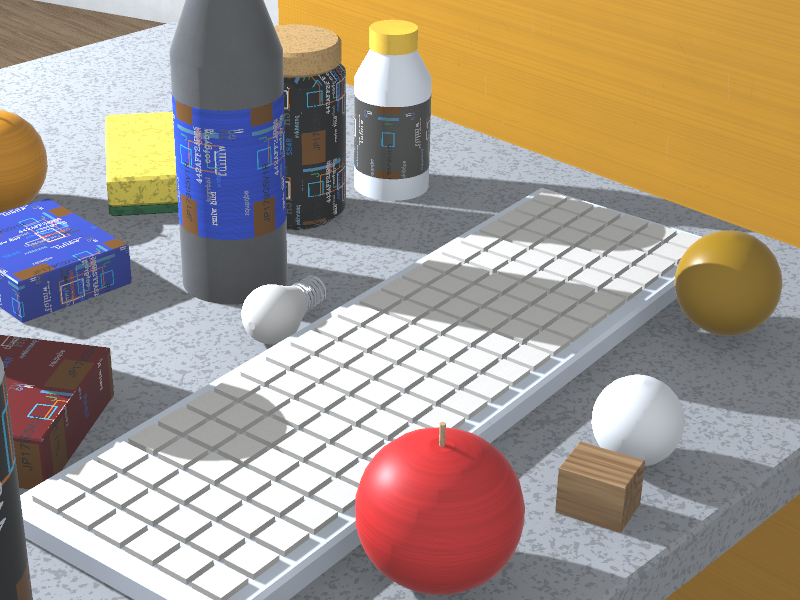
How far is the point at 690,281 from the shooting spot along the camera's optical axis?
2.637 feet

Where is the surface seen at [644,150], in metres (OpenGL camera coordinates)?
(0.184, 0.113, -1.146)

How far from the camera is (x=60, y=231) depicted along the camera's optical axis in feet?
2.85

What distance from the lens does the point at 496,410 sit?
73.0cm

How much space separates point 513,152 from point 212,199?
0.29 m

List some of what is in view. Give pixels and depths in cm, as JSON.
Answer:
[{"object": "box", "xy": [55, 260], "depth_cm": 83.7}, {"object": "block", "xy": [599, 486], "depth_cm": 66.4}]

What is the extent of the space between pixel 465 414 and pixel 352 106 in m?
0.45

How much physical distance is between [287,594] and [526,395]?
180 mm

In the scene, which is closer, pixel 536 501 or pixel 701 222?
pixel 536 501

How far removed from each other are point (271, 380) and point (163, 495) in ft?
0.34

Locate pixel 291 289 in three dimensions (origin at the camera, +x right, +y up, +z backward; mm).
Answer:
(-58, 6, -808)

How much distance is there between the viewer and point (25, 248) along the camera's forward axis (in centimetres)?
84.9

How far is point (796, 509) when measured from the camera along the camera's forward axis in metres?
1.16

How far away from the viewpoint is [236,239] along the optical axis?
830mm

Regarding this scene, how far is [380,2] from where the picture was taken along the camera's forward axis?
1.29 meters

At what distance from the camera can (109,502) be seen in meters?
0.66

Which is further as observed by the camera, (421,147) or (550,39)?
(550,39)

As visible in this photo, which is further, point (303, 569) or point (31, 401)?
point (31, 401)
